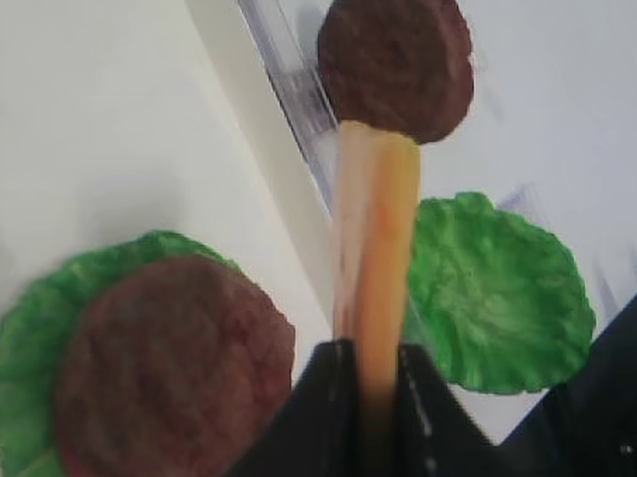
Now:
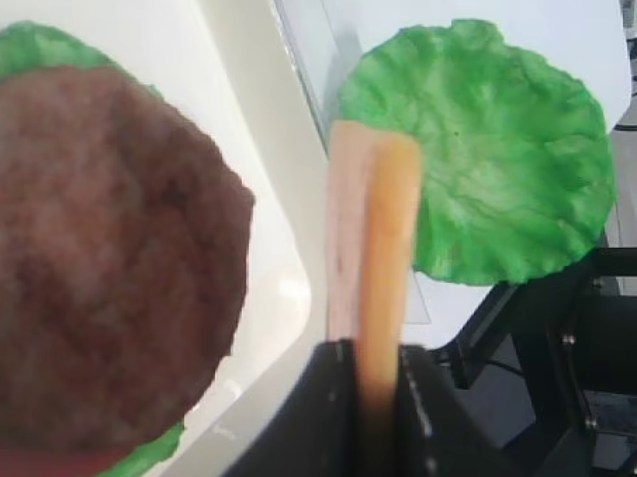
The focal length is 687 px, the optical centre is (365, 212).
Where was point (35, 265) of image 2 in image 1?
[149, 377]
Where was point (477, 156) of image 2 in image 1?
[487, 290]
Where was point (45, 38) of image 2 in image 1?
[165, 239]
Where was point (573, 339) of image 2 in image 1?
[630, 449]
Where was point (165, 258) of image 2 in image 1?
[230, 372]
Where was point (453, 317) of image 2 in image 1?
[498, 425]
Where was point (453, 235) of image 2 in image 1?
[479, 354]
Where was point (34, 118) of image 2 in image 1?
[152, 289]
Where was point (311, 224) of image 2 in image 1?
hidden
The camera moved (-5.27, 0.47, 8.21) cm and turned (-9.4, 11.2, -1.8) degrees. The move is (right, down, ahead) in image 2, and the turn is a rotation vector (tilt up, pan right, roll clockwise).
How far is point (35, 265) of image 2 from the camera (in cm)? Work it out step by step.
In image 1: (149, 377)
Lens distortion: small
Corrected for the turn = (149, 377) rotated by (9.4, -11.2, 1.8) degrees = (-6, 261)
Shift in x = -6 - 35 = -41 px
Pixels from centre = -6 - 365 = -371 px
Depth = (focal length * move right - pixels from centre * move ahead) / shift = (687 * (-5.27) - (-371) * 8.21) / (-41) = (-3620.49 - (-3045.91)) / (-41) = -574.58 / (-41) = 14.0 cm
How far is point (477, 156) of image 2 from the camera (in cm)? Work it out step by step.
In image 1: (487, 290)
Lens distortion: small
Corrected for the turn = (487, 290) rotated by (9.4, -11.2, 1.8) degrees = (350, 178)
Shift in x = 350 - 477 = -127 px
Pixels from centre = 350 - 365 = -15 px
Depth = (focal length * move right - pixels from centre * move ahead) / shift = (687 * (-5.27) - (-15) * 8.21) / (-127) = (-3620.49 - (-123.15)) / (-127) = -3497.34 / (-127) = 27.5 cm
